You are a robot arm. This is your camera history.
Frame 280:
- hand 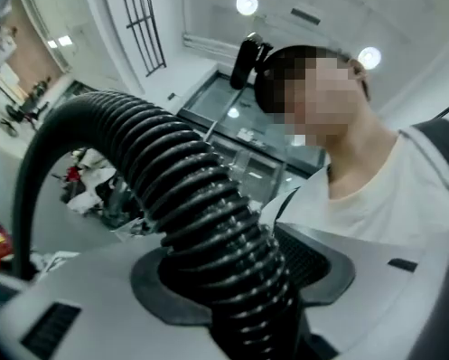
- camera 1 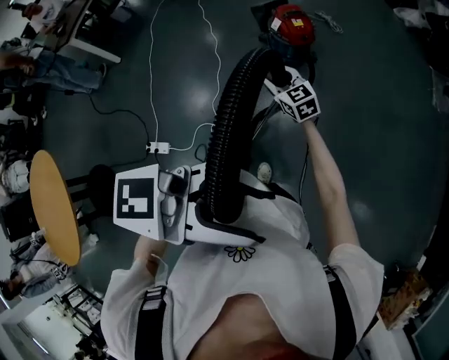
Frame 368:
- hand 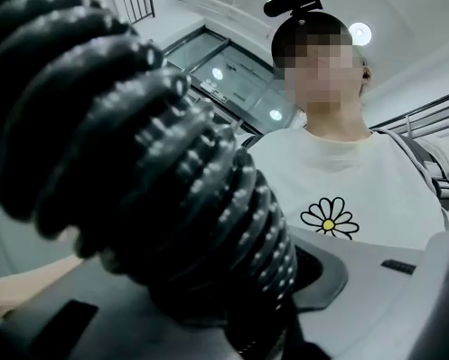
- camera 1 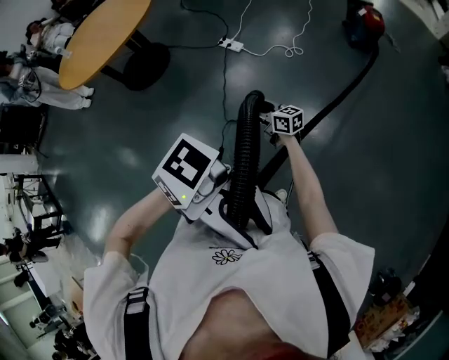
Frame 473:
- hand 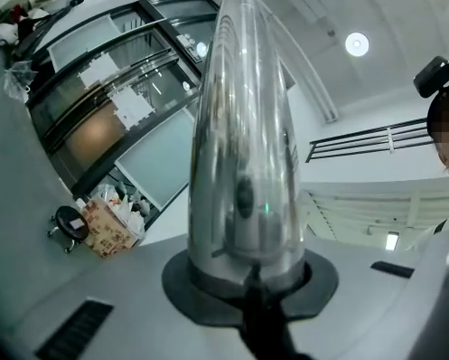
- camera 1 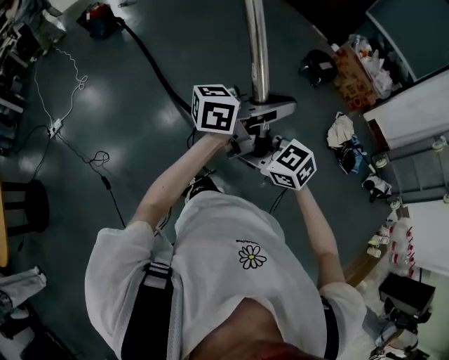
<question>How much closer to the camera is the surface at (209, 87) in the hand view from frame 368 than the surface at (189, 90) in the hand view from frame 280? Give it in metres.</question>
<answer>0.38</answer>
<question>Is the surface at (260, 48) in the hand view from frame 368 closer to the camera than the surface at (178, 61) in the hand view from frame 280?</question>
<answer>yes</answer>
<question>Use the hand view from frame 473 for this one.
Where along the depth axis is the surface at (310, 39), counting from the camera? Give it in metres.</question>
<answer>1.88</answer>
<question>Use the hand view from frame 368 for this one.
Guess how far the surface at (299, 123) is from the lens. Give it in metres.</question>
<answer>2.55</answer>
